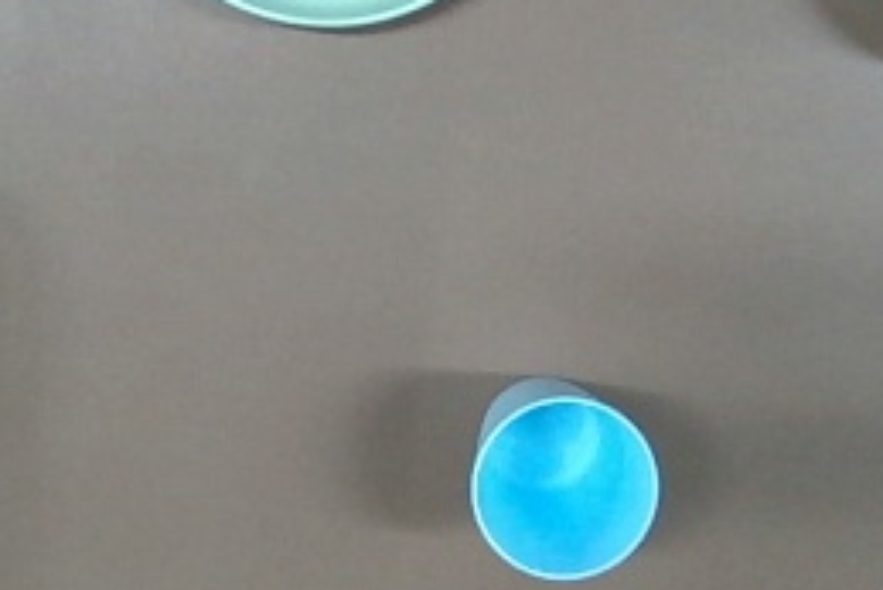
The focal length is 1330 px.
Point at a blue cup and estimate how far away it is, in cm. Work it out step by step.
Location: (564, 479)
Edge pixels: (472, 479), (659, 479)
Apparent size = 659 - 472 = 187 px
True size: about 8.5 cm
Depth = focal length * true size / apparent size = 1330 * 8.5 / 187 = 60.5 cm
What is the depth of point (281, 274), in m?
0.622
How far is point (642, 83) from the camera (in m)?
0.614
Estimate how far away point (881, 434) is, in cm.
62.8
